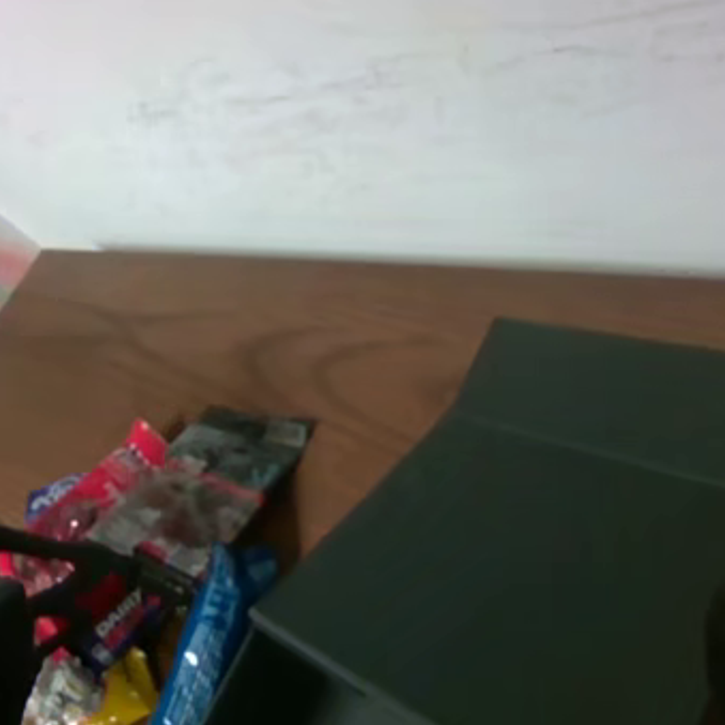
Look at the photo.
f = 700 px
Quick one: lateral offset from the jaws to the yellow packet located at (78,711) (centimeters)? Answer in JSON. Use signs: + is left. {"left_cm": 18.6}
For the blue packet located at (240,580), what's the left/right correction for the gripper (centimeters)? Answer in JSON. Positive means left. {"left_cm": 7.6}
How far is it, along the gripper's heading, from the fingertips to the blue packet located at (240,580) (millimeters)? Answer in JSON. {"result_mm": 268}
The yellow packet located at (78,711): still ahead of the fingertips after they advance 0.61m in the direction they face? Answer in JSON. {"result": false}
